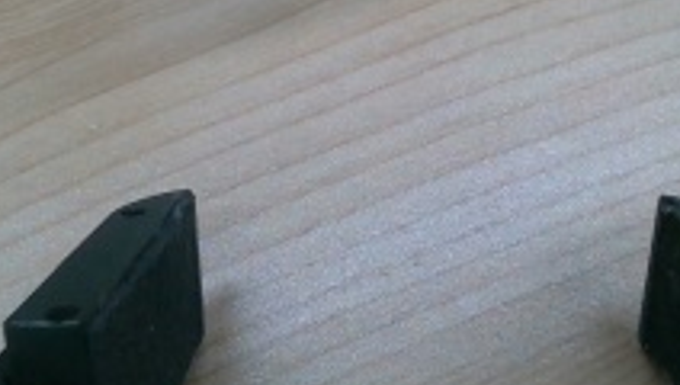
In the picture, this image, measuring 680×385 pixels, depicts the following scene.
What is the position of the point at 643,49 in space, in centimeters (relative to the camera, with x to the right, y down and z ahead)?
(5.9, -2.8, 13.2)

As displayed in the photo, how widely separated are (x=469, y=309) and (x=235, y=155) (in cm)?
4.8

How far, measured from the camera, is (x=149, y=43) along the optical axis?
0.134 metres

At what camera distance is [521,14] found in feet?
0.449

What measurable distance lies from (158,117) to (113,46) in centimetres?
2.0

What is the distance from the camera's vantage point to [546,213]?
0.376 feet

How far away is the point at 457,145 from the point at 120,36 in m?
0.068

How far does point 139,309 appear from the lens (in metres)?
0.071

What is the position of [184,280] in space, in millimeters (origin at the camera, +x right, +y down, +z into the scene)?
(-19, 11, 84)

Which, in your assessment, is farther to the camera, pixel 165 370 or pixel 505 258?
pixel 505 258

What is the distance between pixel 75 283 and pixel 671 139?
102 millimetres

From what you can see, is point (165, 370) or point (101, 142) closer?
point (165, 370)

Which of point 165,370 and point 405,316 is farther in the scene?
point 405,316

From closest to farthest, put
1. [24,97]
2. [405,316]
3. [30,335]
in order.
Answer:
[30,335]
[405,316]
[24,97]

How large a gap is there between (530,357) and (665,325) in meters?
0.022

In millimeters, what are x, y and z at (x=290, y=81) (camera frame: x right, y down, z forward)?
(-9, -20, 129)

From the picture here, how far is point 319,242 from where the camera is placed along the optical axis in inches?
4.44

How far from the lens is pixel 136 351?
0.230ft

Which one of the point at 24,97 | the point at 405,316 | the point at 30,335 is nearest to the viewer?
the point at 30,335

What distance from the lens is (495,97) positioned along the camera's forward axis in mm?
127

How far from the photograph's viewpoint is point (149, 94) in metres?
0.128

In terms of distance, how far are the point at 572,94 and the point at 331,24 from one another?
0.157 feet

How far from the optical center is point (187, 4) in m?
0.139
